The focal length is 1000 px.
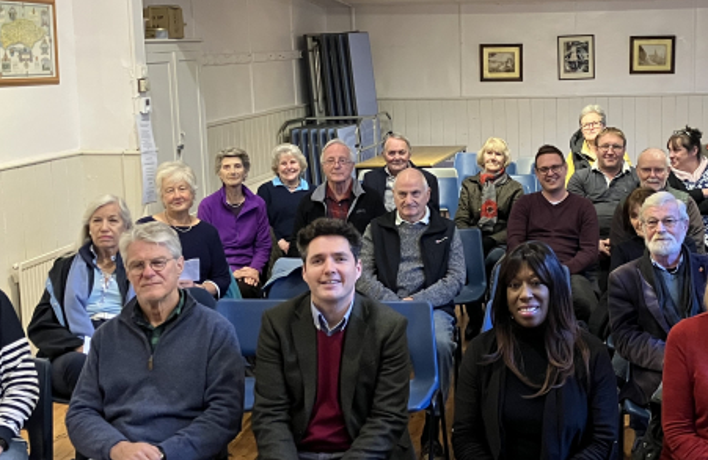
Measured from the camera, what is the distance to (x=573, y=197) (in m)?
4.74

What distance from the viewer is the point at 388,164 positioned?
5.59 metres

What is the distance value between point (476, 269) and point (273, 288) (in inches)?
38.6

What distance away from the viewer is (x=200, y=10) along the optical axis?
27.2 ft

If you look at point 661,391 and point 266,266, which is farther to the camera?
point 266,266

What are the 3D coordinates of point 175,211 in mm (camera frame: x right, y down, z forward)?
(-759, -81, 4408)

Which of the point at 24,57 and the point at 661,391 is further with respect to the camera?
the point at 24,57

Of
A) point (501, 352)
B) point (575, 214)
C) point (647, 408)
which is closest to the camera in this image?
point (501, 352)

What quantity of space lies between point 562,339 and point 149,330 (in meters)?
1.18

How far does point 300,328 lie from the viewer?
9.38ft

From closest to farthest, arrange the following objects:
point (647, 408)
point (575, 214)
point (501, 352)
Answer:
point (501, 352) < point (647, 408) < point (575, 214)

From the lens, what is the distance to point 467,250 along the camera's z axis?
186 inches

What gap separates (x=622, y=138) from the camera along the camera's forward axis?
17.4 ft

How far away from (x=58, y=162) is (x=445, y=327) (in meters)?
2.61

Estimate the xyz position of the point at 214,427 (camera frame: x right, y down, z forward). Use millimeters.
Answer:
(-388, 555, 2873)

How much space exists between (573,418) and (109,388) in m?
1.32

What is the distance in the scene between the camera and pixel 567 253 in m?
4.72

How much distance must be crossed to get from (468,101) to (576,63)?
4.41 ft

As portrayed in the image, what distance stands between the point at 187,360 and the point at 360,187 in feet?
8.01

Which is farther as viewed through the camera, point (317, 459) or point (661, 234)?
point (661, 234)

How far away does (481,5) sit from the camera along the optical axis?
1161 centimetres

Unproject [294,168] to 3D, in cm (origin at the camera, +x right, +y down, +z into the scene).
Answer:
(-32, -34, 556)

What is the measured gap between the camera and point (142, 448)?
2831 millimetres
